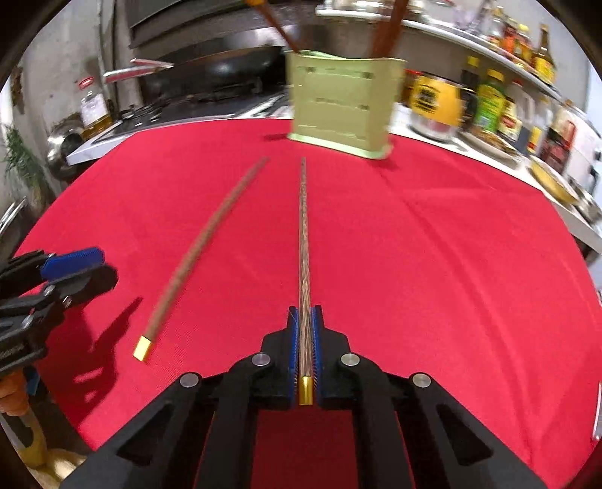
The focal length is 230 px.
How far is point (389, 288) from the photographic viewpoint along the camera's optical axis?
0.147 meters

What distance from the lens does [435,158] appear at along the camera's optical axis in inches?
11.22

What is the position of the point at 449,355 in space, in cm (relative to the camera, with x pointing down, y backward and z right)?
(6.1, -11.4, 9.1)

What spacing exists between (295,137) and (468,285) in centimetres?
28.4

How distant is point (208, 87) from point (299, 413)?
70.7cm

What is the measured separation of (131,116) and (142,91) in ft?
1.102

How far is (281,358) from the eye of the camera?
0.253 feet

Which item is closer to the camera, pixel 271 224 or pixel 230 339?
pixel 230 339

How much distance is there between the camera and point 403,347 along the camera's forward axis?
0.120 meters

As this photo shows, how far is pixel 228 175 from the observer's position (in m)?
0.240

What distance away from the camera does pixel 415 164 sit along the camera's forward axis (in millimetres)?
265

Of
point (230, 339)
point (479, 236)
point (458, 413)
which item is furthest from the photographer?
point (479, 236)

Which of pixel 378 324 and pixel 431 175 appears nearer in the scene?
pixel 378 324

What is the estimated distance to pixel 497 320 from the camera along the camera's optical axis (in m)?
0.124

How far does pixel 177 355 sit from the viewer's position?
0.115 meters

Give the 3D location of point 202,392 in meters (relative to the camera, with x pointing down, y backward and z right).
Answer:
(0.043, -0.059, -0.032)

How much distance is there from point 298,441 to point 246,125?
42.6 cm

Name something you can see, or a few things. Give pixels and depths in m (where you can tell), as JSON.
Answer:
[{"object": "red-tagged oil bottle", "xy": [90, 109]}, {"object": "bottles", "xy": [489, 102]}, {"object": "yellow jar", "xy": [433, 98], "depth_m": 0.292}]
